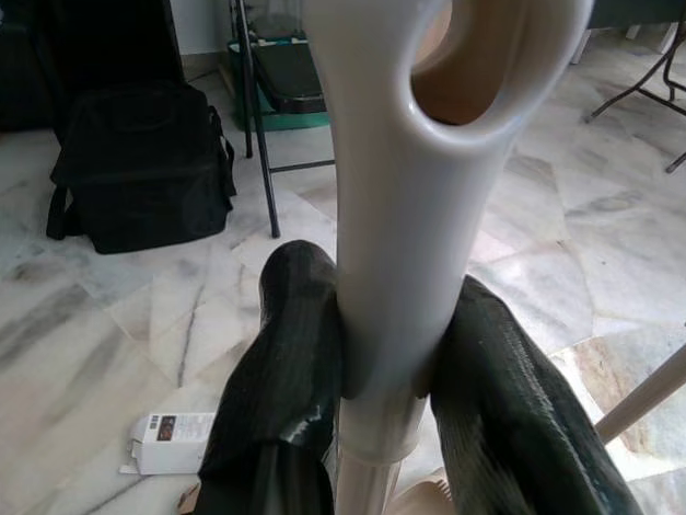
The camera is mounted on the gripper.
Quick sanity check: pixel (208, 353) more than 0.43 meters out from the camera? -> yes
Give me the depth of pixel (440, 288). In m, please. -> 0.068 meters
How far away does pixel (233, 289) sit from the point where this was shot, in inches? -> 42.6 inches
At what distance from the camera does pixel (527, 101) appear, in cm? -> 5.9 centimeters
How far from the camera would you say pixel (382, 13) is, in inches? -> 2.6 inches
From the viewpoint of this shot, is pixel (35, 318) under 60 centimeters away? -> no
